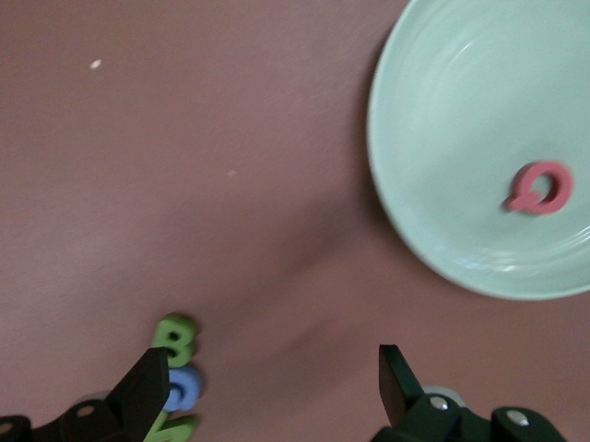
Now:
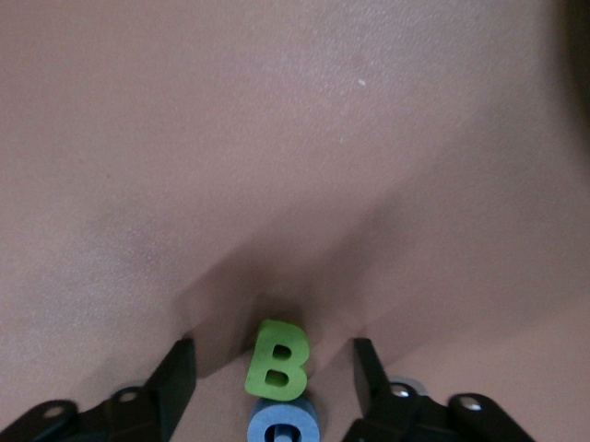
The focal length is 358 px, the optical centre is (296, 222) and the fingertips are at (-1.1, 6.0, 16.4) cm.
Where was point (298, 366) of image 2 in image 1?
[183, 346]
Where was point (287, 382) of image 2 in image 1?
[176, 355]
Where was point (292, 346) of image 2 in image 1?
[180, 333]
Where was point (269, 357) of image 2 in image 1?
[164, 339]
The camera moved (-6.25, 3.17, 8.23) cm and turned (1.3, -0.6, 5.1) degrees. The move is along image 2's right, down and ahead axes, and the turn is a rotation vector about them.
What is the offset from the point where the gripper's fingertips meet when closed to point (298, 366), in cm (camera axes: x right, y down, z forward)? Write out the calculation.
Same point in image 1: (183, 346)
Lens distortion: small
Corrected for the turn = (183, 346) rotated by (-1.3, 0.6, -5.1) degrees = (198, 364)
Shift in x = 198 − 298 = -100 px
Pixels from centre = 198 − 296 = -98 px
Depth = (focal length × move right − pixels from centre × move ahead) ÷ shift = (358 × (-6.25) − (-98) × 8.23) ÷ (-100) = (-2237.5 − (-806.54)) ÷ (-100) = -1430.96 ÷ (-100) = 14.3 cm
Right of the camera = (x − centre x) × depth ÷ focal length = (298 − 296) × 14.3 ÷ 358 = 0.1 cm
Down from the camera = (y − centre y) × depth ÷ focal length = (366 − 222) × 14.3 ÷ 358 = 5.8 cm
From the fingertips = (right, down, depth) − fingertips = (0.1, 5.8, 14.3) − (-1.1, 6.0, 16.4) = (1.2, -0.2, -2.1) cm
Between the fingers? yes
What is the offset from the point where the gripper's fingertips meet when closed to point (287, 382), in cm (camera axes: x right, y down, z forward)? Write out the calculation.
Same point in image 1: (176, 355)
Lens distortion: small
Corrected for the turn = (176, 355) rotated by (-1.3, 0.6, -5.1) degrees = (192, 374)
Shift in x = 192 − 287 = -95 px
Pixels from centre = 192 − 296 = -104 px
Depth = (focal length × move right − pixels from centre × move ahead) ÷ shift = (358 × (-6.25) − (-104) × 8.23) ÷ (-95) = (-2237.5 − (-855.92)) ÷ (-95) = -1381.58 ÷ (-95) = 14.5 cm
Right of the camera = (x − centre x) × depth ÷ focal length = (287 − 296) × 14.5 ÷ 358 = -0.4 cm
Down from the camera = (y − centre y) × depth ÷ focal length = (382 − 222) × 14.5 ÷ 358 = 6.5 cm
From the fingertips = (right, down, depth) − fingertips = (-0.4, 6.5, 14.5) − (-1.1, 6.0, 16.4) = (0.7, 0.5, -1.9) cm
Between the fingers? yes
